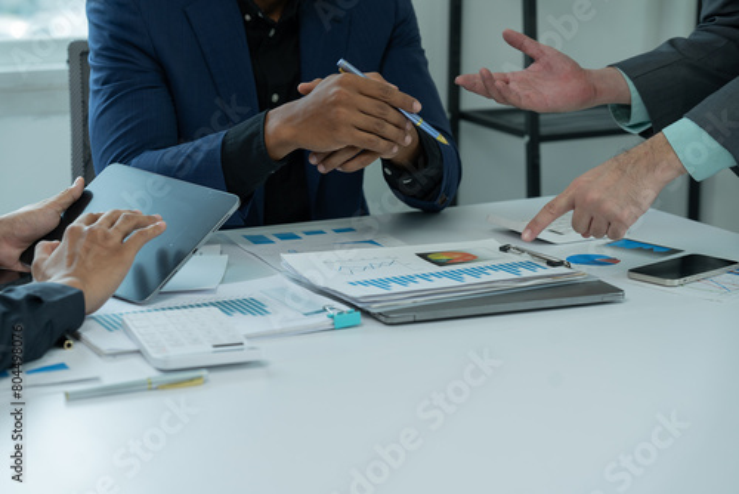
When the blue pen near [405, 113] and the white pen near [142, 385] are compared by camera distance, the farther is the blue pen.
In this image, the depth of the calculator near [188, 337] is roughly 1.09 m.
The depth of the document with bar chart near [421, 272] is 1.25 m.
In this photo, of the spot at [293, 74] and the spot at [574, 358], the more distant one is the spot at [293, 74].
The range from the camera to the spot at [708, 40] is 1.54 m.
